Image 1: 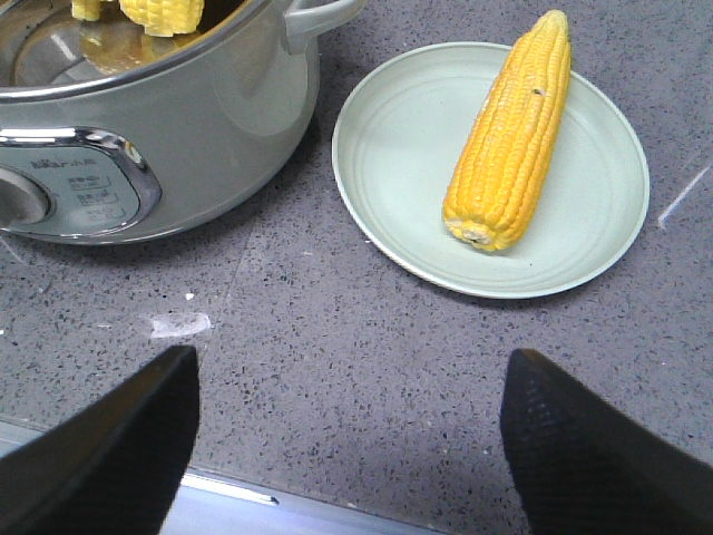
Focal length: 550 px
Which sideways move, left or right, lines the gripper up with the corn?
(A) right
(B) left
(A)

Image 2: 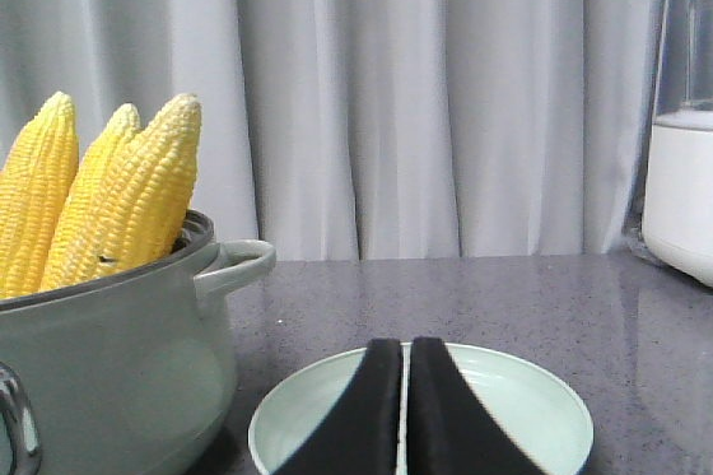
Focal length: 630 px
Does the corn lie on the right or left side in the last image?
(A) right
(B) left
(B)

